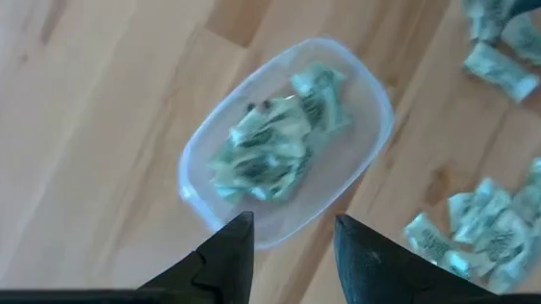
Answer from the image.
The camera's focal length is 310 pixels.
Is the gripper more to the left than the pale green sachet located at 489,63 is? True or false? true
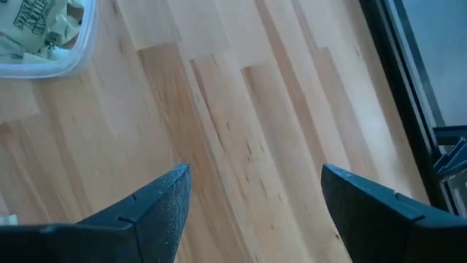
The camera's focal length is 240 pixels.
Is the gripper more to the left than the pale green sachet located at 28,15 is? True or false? false
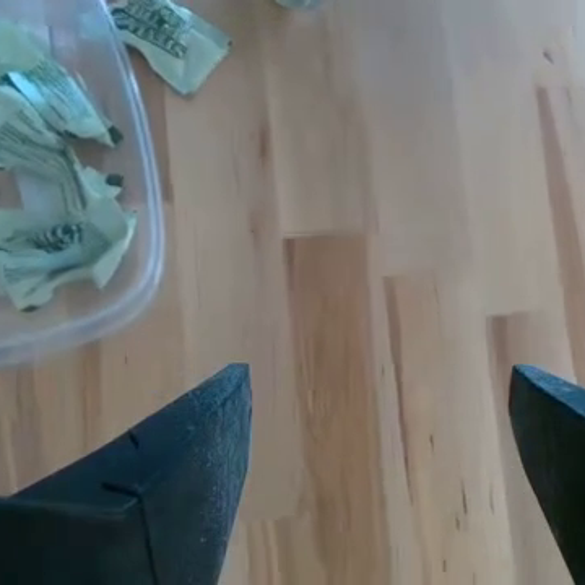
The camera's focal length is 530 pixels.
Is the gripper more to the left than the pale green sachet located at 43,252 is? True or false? false
